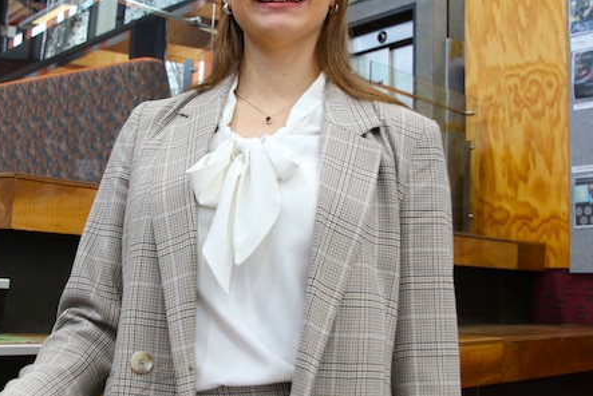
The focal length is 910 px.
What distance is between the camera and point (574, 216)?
154 inches

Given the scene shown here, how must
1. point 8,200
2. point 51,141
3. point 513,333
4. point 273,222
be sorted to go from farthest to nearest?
point 51,141
point 513,333
point 8,200
point 273,222

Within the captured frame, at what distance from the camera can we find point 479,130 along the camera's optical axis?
4278 millimetres

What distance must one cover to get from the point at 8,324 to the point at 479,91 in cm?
256

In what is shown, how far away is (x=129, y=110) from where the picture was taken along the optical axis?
143 inches

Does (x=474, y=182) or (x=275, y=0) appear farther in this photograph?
(x=474, y=182)

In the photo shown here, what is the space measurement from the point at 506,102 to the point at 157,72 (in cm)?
161

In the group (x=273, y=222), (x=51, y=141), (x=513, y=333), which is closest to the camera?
(x=273, y=222)

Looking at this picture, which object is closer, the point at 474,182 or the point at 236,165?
the point at 236,165

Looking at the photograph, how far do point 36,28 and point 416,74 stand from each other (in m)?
2.31

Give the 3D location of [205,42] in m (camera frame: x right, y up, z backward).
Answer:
(-0.46, 0.78, -4.52)

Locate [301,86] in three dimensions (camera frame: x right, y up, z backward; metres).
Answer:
(0.01, 0.14, -1.12)

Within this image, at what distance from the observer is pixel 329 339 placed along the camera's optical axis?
0.96 meters

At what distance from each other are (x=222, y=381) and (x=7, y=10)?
3.67 m

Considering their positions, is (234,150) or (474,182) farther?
(474,182)

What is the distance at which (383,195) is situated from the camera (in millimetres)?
1031

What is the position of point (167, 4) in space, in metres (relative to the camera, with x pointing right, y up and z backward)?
(-0.65, 0.98, -4.54)

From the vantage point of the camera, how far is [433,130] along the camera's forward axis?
1088 mm

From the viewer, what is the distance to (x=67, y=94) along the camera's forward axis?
375 cm

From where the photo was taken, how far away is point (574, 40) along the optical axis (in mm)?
3954

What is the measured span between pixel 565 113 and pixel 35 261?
2380mm

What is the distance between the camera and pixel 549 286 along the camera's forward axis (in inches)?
158

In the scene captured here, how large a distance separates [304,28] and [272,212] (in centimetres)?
24
